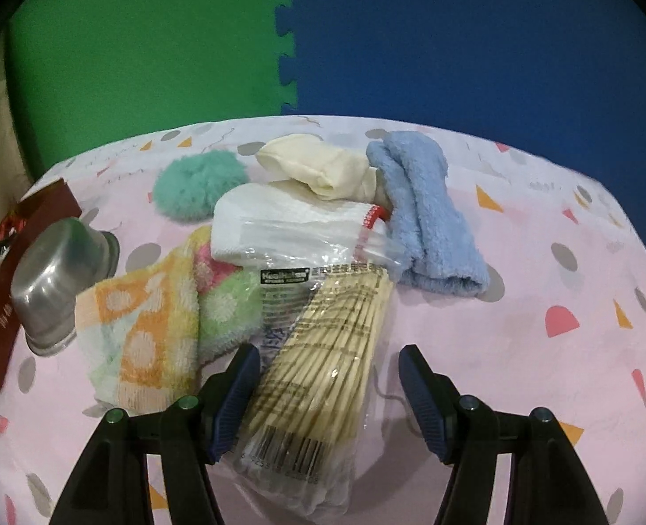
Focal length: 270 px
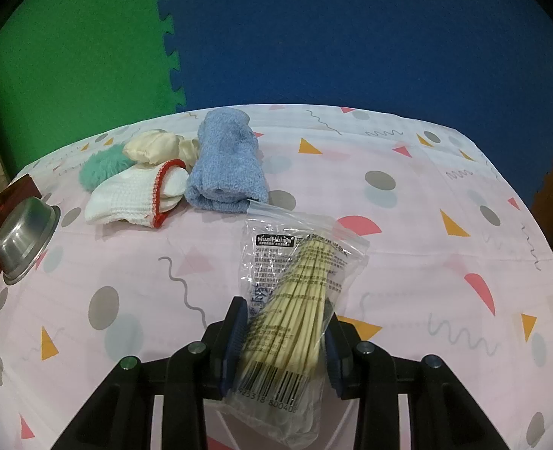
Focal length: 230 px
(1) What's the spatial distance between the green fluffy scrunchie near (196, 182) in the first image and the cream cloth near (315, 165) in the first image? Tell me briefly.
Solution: ~10.1 centimetres
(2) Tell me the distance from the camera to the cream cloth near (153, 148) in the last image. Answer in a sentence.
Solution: The camera is 16.9 centimetres from the cream cloth near (153, 148) in the last image.
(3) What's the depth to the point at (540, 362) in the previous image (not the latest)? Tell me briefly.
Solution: Looks like 10.9 centimetres.
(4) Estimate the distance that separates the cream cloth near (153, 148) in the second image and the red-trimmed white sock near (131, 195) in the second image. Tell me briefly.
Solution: Roughly 4.3 centimetres.
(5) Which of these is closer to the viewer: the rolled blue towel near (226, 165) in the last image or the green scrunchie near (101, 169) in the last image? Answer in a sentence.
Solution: The rolled blue towel sits closer.
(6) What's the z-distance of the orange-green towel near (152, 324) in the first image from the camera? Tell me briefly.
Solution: Somewhere near 9.6 centimetres.
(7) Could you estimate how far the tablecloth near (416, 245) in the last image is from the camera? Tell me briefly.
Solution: Close to 15.0 centimetres.
